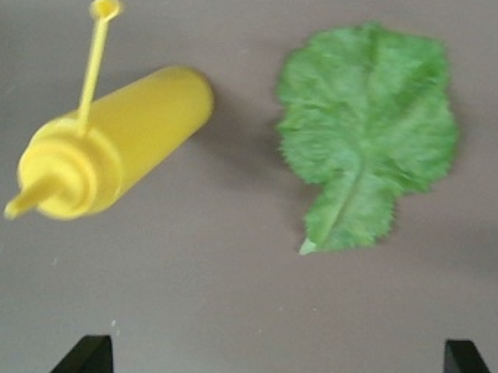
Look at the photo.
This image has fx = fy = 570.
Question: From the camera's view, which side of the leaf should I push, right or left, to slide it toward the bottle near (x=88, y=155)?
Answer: right

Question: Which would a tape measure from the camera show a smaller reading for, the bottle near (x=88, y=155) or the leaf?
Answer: the bottle

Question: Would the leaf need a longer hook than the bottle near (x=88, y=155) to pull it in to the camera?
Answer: yes

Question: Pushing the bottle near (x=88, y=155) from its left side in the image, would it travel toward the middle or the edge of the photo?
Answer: the middle

